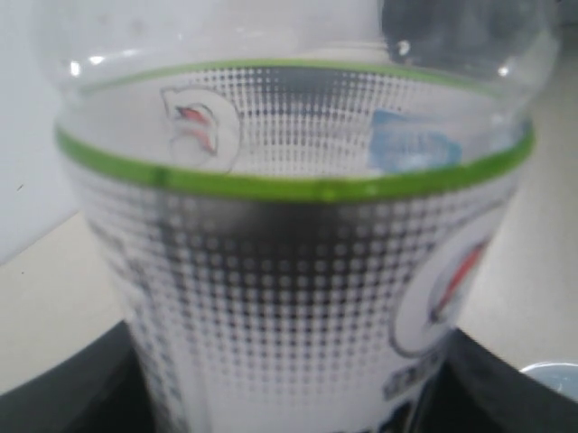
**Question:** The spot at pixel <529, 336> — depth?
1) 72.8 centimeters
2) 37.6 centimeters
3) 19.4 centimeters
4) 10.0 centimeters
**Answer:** 3)

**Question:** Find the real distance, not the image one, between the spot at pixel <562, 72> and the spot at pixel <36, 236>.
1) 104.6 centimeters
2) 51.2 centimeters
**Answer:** 2)

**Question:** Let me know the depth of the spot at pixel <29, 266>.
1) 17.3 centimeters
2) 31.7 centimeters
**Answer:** 2)

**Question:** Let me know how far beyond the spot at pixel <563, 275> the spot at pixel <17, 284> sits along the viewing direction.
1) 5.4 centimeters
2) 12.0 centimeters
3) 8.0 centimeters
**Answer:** 3)

